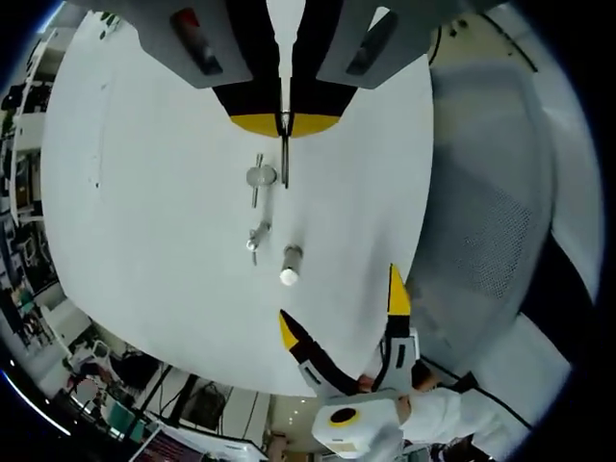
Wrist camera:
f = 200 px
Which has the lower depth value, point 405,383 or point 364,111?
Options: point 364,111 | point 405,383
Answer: point 405,383
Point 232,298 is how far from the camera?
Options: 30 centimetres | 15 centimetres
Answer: 30 centimetres
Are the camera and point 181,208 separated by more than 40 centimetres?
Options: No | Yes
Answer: No
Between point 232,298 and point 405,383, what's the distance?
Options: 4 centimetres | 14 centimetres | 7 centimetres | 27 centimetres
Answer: 27 centimetres
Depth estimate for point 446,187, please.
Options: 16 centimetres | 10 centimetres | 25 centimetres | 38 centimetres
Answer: 25 centimetres
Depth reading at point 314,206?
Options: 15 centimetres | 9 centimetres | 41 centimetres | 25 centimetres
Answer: 25 centimetres
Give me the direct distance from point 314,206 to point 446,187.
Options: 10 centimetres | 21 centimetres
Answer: 21 centimetres
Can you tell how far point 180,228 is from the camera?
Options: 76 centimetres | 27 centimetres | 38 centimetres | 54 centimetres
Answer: 27 centimetres
